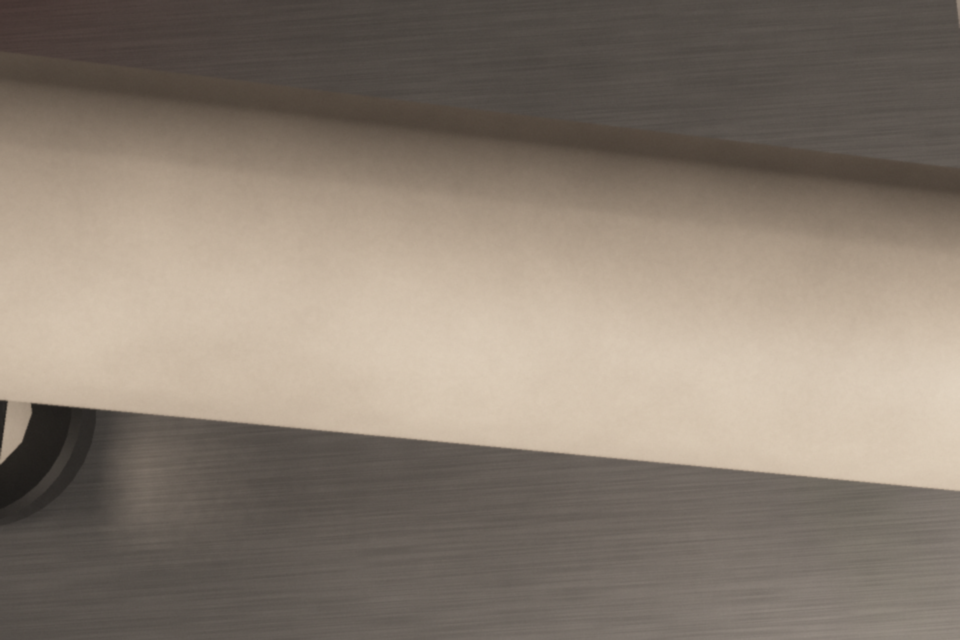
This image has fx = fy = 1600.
**Please determine whether the spot at pixel (23, 474) is closer to the camera than the spot at pixel (672, 421).**
no

**From this vantage point, how far off is the spot at pixel (420, 315) in m? Digits only.**
0.287

**How much farther from the viewer is the spot at pixel (817, 143) than the spot at pixel (52, 195) in m? Digits only.**
0.546

**Camera distance of the spot at pixel (38, 409) in m? Digits only.**
0.773

**How much distance separates the camera from the spot at pixel (347, 534) in m? Digits only.**
0.796

